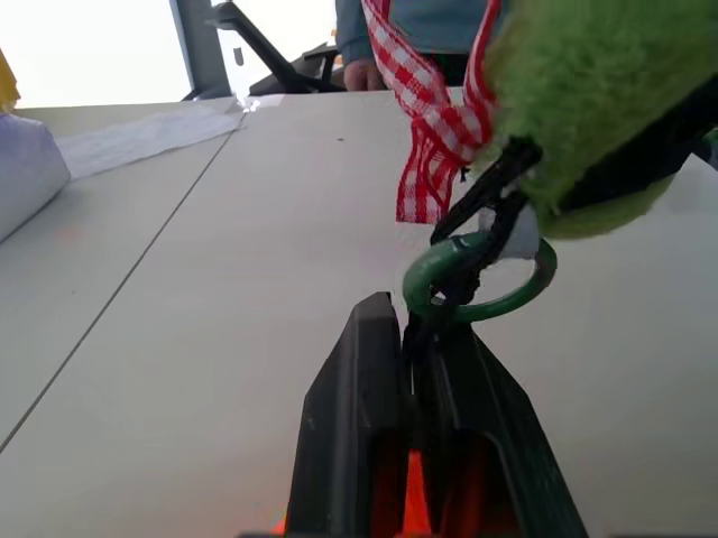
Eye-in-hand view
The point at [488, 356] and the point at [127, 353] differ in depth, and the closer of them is the point at [488, 356].
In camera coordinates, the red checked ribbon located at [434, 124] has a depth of 6.5cm.
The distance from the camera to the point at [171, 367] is 20.0cm.
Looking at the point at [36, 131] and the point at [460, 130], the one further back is the point at [36, 131].
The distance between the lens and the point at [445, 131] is 6.4cm.
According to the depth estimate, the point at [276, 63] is 103.7cm from the camera.
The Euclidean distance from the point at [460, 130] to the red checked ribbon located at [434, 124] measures 0.4cm.
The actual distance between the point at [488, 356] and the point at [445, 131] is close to 3.7cm.
